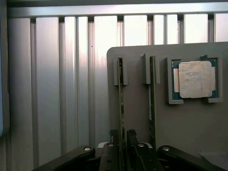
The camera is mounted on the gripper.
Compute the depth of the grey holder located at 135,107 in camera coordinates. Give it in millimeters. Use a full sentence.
The photo places the grey holder located at 135,107 at a depth of 181 mm.

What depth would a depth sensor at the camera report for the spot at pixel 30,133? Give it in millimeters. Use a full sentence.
Relative to the camera, the spot at pixel 30,133 sits at a depth of 192 mm.

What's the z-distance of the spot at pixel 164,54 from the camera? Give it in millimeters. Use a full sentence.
Measured from the camera, the spot at pixel 164,54 is 179 mm away.

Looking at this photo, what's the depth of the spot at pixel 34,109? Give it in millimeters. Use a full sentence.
The distance from the camera to the spot at pixel 34,109 is 192 mm.

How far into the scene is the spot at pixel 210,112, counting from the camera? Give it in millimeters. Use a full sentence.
From where the picture was taken, the spot at pixel 210,112 is about 178 mm away.

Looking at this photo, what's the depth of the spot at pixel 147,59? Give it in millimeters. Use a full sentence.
The spot at pixel 147,59 lies at roughly 160 mm from the camera.

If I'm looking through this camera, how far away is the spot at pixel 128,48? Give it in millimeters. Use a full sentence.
Looking through the camera, the spot at pixel 128,48 is about 182 mm away.

